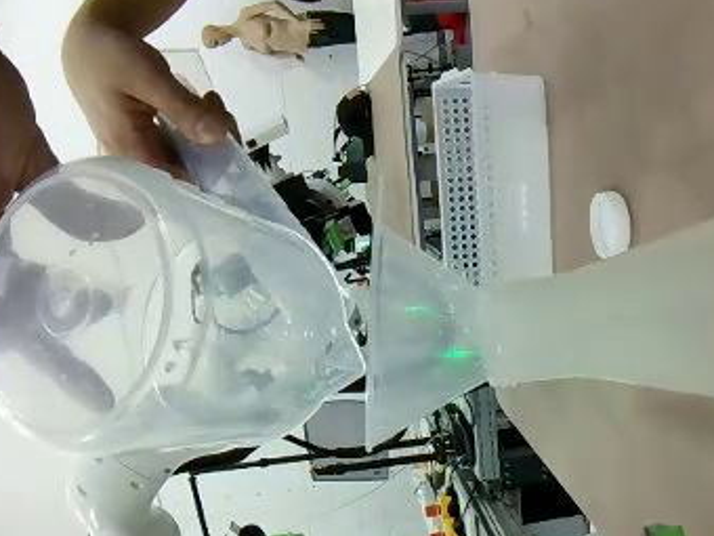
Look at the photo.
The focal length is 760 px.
Question: Report the depth value at the surface at column 618, row 427.
Answer: 0.602 m or so.

Question: Is the surface at column 484, row 207 farther from the camera than the surface at column 26, row 518, or is it the other way around?
Answer: the surface at column 26, row 518

Question: Need the closer of the surface at column 118, row 486 and the surface at column 555, row 360 to the camera.
Answer: The surface at column 555, row 360 is closest.

Question: Now determine: the surface at column 620, row 463 or the surface at column 395, row 24, which is farther from the camera?
Answer: The surface at column 395, row 24 is further away.

Question: Measure how far the surface at column 118, row 486 and the surface at column 26, row 518 are from each other.
Answer: 4.478 m

